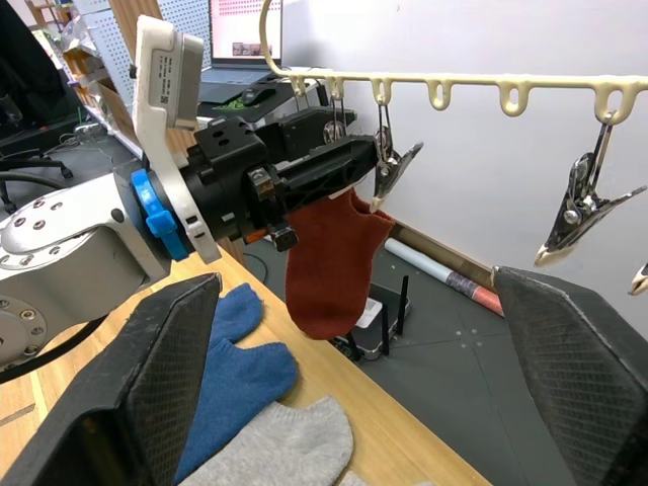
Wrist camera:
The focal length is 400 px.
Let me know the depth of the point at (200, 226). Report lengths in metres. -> 0.190m.
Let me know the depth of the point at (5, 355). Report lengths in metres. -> 0.177m.
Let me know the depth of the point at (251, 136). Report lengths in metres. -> 0.197m.
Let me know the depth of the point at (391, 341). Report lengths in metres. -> 1.095m.
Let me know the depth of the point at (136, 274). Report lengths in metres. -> 0.198m.
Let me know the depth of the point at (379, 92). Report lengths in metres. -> 0.196m.
